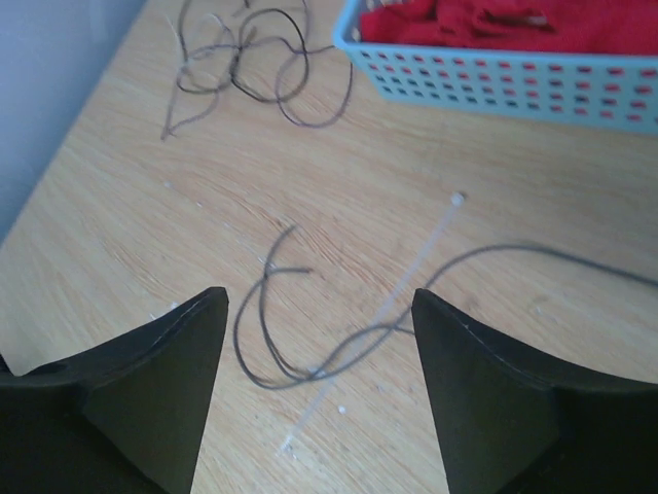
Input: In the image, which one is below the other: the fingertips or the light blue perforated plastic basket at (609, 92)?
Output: The fingertips.
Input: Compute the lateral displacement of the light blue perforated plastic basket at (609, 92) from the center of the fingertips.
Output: 6.6 in right.
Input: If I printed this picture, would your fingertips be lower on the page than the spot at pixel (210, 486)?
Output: No.
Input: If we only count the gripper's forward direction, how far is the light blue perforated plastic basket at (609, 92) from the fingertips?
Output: 5.5 in.
